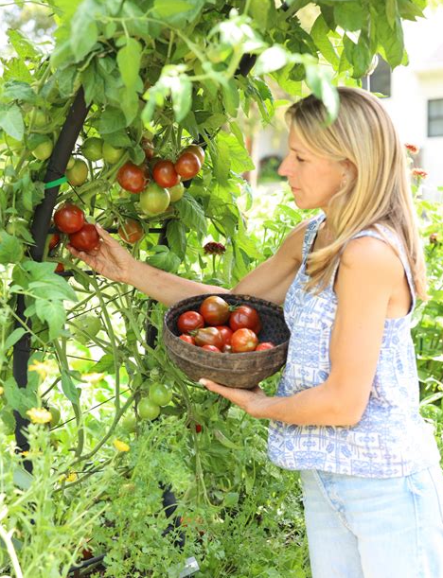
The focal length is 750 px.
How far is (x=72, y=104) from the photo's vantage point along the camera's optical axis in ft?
4.75

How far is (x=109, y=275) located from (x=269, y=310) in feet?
1.23

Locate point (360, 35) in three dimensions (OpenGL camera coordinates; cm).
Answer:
(25, 47, -137)

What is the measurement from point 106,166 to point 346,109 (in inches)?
21.4

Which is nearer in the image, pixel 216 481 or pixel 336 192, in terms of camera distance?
pixel 336 192

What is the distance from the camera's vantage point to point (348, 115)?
138 cm

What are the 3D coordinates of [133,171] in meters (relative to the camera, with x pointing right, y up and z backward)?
(-0.19, 0.25, -1.60)

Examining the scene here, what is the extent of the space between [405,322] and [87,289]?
2.41 ft

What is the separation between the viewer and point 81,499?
136 centimetres

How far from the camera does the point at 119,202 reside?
69.3 inches

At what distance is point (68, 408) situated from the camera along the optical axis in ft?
8.51

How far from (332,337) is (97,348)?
237 centimetres

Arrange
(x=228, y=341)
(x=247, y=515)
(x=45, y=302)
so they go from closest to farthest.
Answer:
1. (x=45, y=302)
2. (x=228, y=341)
3. (x=247, y=515)

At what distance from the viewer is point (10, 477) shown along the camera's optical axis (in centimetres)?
117

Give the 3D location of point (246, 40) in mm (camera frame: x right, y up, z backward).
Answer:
(32, 322, -966)

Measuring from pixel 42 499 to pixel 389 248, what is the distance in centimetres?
74

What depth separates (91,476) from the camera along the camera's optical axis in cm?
169

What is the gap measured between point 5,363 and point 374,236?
0.83 metres

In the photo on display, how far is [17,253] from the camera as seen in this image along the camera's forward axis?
1.45m

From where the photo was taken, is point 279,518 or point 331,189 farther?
point 279,518

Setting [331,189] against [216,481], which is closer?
[331,189]

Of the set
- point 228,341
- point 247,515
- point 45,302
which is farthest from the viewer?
point 247,515

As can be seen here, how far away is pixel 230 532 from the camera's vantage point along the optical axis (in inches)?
78.5
